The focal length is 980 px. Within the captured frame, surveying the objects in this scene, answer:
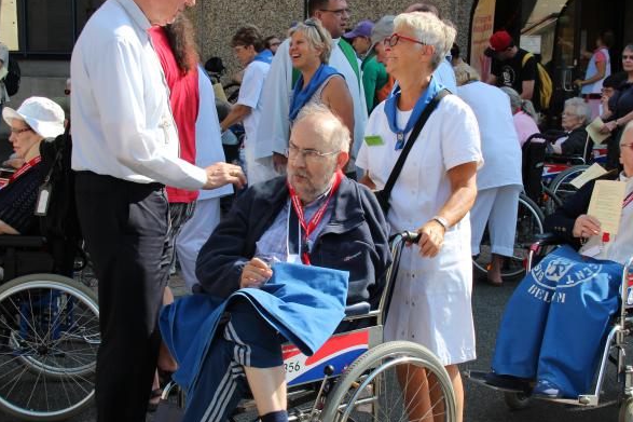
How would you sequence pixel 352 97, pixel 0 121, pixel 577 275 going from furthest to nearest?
pixel 0 121 → pixel 352 97 → pixel 577 275

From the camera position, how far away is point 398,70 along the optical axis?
3.80 m

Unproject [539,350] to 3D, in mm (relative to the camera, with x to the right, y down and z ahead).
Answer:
(992, 618, 4328)

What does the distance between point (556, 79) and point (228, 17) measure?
4491 mm

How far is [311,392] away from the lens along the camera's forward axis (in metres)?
3.46

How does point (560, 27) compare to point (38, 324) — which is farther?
point (560, 27)

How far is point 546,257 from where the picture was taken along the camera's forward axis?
4.62m

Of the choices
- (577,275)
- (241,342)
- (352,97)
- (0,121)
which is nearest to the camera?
(241,342)

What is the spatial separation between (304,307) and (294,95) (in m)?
2.82

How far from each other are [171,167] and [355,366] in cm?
92

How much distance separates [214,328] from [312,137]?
0.75 m

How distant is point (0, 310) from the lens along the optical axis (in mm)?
4423

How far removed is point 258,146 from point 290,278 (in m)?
2.78

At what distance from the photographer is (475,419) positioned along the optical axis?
4.68 m

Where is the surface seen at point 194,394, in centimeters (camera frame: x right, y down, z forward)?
(-40, 60, 316)

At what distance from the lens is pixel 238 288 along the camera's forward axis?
10.8ft

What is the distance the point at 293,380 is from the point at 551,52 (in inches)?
426

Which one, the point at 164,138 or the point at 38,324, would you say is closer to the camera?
the point at 164,138

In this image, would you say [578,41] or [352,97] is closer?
[352,97]

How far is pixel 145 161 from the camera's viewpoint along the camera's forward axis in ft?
10.8

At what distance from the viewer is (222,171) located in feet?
11.7

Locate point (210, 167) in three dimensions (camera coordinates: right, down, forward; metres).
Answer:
(-0.39, -0.16, 3.58)

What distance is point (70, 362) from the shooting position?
17.2 feet
